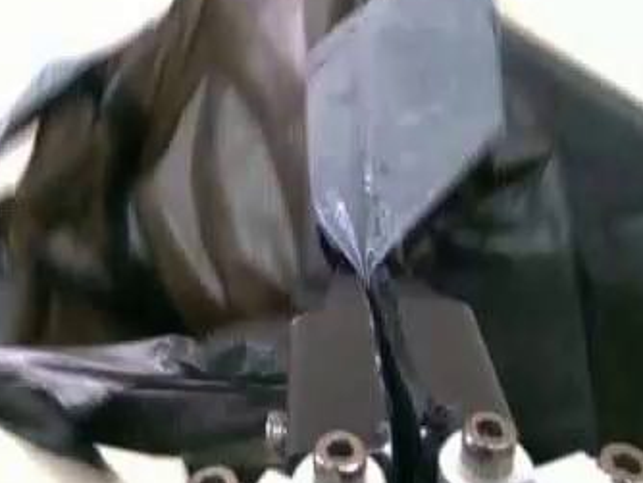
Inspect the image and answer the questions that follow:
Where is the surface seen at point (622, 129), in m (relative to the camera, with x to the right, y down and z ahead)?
(0.166, -0.046, 0.352)

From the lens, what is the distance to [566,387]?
367mm

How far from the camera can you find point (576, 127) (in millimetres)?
357

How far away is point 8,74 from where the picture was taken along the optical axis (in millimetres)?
511

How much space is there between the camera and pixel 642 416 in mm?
368

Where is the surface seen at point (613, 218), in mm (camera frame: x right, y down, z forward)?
(165, -9, 358)

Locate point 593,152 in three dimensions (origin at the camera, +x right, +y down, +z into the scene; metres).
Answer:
(0.153, -0.037, 0.357)

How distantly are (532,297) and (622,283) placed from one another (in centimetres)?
5.2

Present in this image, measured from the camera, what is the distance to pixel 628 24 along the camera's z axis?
36.2cm

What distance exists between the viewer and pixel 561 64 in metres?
0.360

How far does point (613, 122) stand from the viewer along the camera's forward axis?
0.352m

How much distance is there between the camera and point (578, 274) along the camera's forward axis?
367 millimetres

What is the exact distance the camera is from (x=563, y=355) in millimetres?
365
